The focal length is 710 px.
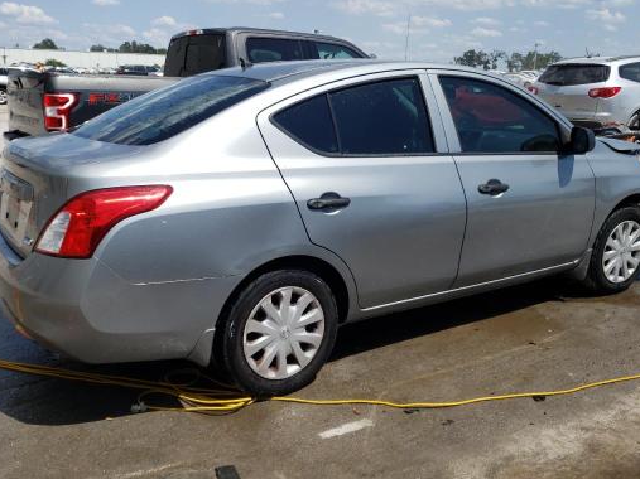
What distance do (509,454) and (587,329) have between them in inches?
71.0

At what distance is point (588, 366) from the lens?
4.15 m

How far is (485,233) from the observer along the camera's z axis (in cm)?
421

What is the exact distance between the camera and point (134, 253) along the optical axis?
3.05 meters

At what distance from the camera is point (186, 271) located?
319 centimetres

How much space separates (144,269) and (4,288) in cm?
82

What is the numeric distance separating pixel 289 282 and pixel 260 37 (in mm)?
5400

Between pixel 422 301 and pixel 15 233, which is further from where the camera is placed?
pixel 422 301

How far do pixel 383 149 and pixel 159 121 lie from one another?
1.20m

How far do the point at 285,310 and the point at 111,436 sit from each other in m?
1.00

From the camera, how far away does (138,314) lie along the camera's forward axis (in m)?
3.15

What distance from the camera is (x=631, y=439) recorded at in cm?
335

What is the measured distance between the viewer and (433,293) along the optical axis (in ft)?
13.7

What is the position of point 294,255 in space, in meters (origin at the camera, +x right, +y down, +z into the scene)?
(-0.12, 0.08, 3.48)

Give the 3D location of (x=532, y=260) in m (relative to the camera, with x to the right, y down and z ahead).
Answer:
(1.37, 0.13, 4.59)

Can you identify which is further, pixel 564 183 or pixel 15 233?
pixel 564 183

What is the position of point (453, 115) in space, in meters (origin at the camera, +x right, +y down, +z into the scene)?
(0.79, -0.74, 4.16)

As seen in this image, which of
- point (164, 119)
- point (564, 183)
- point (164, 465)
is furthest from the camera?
point (564, 183)

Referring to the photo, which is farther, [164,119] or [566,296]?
[566,296]

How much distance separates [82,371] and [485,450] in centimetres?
217

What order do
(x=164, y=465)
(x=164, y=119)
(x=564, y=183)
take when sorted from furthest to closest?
(x=564, y=183)
(x=164, y=119)
(x=164, y=465)

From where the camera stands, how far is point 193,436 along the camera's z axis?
10.8 ft

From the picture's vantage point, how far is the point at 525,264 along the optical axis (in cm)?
457
